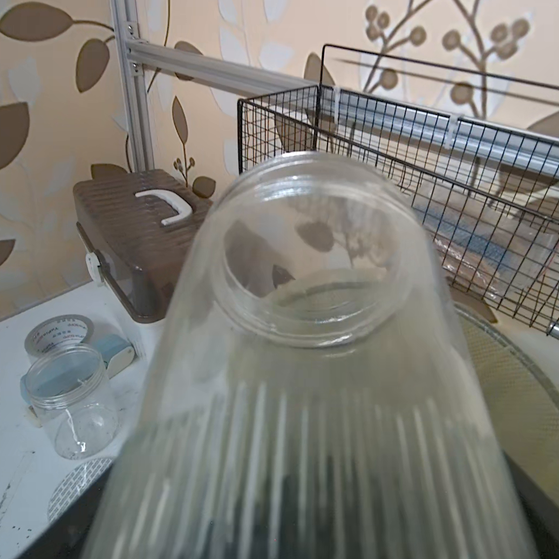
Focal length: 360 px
### The jar near (66, 379) and the tape roll near (66, 330): which is further from the camera? Answer in a sentence.
Comparing the jar near (66, 379) with the tape roll near (66, 330), the object at greater depth is the tape roll.

